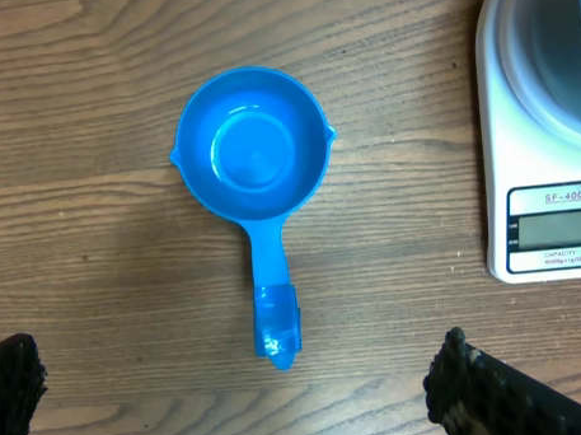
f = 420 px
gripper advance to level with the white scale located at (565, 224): 6.1 inches.
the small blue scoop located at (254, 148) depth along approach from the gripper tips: 7.6 inches.
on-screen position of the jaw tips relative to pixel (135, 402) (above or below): Above.
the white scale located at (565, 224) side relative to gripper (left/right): Right.
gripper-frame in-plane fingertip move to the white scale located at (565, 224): Right by 7.9 inches, down by 1.8 inches.
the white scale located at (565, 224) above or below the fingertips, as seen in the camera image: Above.
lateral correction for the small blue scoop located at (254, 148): Right by 0.3 inches.
